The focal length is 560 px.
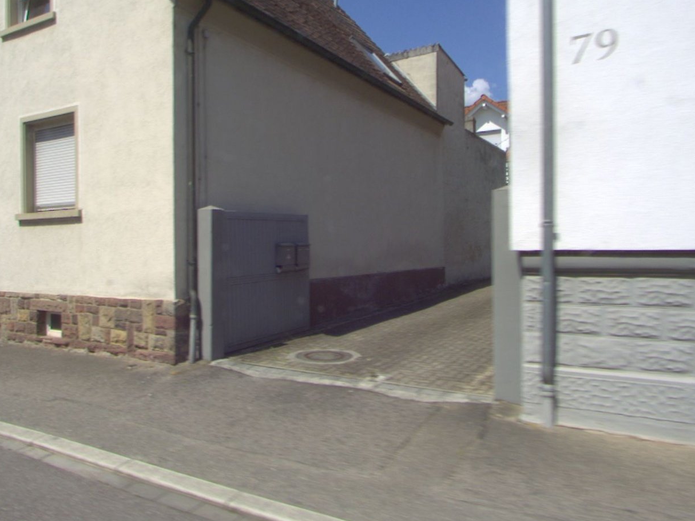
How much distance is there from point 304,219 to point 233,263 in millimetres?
1909

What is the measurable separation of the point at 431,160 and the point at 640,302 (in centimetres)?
1081

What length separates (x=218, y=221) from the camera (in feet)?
22.6

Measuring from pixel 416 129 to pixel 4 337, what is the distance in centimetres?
998

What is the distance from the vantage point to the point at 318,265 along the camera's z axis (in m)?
9.83

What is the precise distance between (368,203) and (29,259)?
21.1ft

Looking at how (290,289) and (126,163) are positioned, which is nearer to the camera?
(126,163)

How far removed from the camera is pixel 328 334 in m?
8.94

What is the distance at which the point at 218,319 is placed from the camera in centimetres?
694

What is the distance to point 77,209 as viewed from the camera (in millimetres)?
7488

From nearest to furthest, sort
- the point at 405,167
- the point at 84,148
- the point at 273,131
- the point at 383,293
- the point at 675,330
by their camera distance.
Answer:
the point at 675,330
the point at 84,148
the point at 273,131
the point at 383,293
the point at 405,167

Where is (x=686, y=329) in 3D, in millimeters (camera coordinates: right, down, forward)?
(2436, 479, 4408)

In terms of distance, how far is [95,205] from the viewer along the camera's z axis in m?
7.38

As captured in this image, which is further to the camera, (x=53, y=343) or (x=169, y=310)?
(x=53, y=343)

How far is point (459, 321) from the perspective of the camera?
1043cm

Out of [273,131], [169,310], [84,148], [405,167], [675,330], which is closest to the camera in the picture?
[675,330]

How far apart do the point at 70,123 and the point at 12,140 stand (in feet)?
4.03

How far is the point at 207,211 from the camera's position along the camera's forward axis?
6.84 meters

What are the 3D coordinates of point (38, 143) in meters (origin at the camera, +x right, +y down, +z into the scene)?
(-4.81, -1.74, 8.22)

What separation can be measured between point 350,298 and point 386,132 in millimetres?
3837

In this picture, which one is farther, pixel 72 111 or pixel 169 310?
pixel 72 111

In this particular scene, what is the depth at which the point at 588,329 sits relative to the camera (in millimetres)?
4668

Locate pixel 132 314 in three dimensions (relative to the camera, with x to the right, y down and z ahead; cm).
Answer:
(-277, 68, 700)
